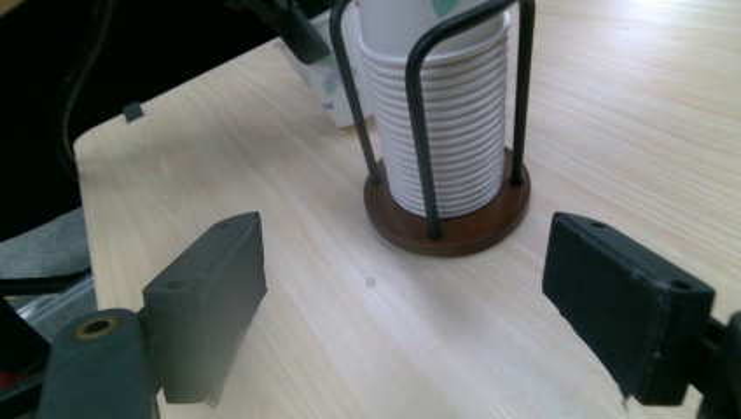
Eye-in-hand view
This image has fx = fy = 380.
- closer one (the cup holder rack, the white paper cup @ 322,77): cup holder rack
